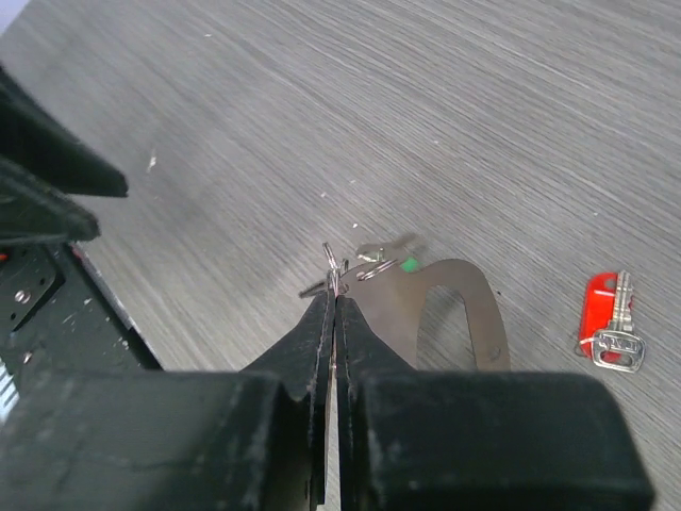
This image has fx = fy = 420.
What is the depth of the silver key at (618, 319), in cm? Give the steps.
True span ≈ 4.9 cm
Edge pixels: (618, 278), (618, 369)
Apparent span = 369 - 278 = 91 px
Distance = focal length · true span / apparent span = 420 · 4.9 / 91 = 22.6 cm
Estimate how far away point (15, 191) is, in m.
0.193
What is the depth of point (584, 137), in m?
0.252
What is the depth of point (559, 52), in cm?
26.9
